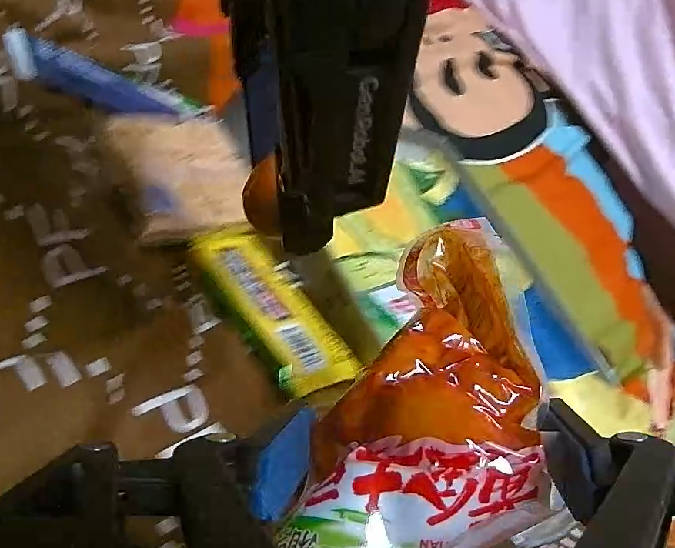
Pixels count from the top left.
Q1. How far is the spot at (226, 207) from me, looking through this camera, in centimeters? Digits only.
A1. 29.0

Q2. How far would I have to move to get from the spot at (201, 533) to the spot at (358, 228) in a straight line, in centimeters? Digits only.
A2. 36.0

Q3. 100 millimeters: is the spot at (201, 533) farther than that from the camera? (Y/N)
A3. N

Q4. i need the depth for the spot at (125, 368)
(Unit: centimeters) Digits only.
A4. 18.5

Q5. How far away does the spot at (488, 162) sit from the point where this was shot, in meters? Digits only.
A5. 0.587

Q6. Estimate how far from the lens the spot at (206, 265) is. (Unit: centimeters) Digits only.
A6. 27.5

